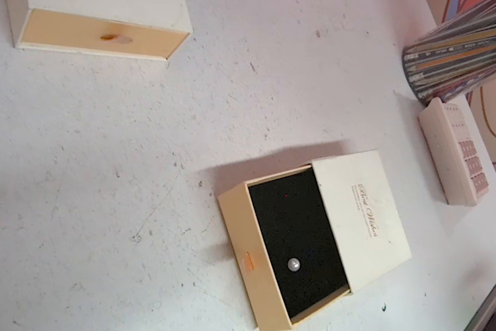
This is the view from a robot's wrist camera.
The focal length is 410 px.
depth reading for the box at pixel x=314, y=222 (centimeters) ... 28.2
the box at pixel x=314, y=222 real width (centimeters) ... 8.8
